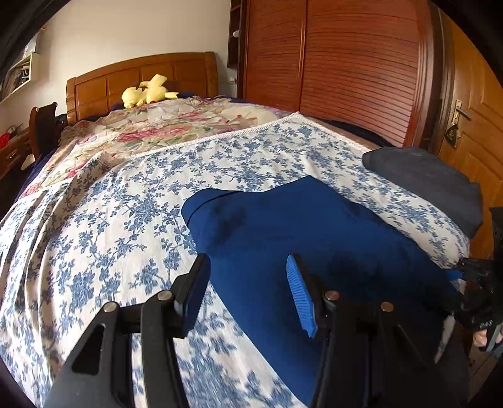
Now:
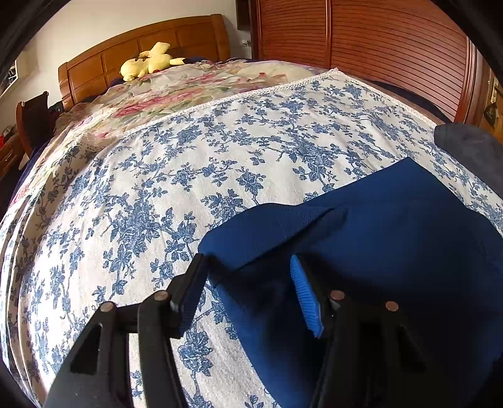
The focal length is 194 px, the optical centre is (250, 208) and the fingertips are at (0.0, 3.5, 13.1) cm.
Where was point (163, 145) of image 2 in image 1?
[161, 169]
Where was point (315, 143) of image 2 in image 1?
[257, 172]
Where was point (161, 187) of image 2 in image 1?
[160, 192]
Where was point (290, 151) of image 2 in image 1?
[238, 176]
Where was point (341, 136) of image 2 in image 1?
[277, 167]
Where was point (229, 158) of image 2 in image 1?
[202, 179]
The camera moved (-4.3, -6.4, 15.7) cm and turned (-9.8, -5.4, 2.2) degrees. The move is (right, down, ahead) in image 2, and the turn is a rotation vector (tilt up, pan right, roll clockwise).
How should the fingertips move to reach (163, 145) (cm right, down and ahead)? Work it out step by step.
Match in image 1: (161, 169)
Lens distortion: too large to triangulate
Estimated depth ≈ 29.1 cm
Right of the camera ≈ -14.7 cm
Down from the camera ≈ -10.7 cm
From the fingertips = (right, down, depth) - fingertips = (-14.7, -10.7, 29.1) - (0.0, 3.5, 13.1) = (-14.7, -14.2, 16.0) cm
Between the fingers? no
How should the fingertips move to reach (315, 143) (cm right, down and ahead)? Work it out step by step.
Match in image 1: (257, 172)
Lens distortion: too large to triangulate
Estimated depth ≈ 25.5 cm
Right of the camera ≈ 9.4 cm
Down from the camera ≈ -9.3 cm
From the fingertips = (right, down, depth) - fingertips = (9.4, -9.3, 25.5) - (0.0, 3.5, 13.1) = (9.4, -12.8, 12.4) cm
Between the fingers? no
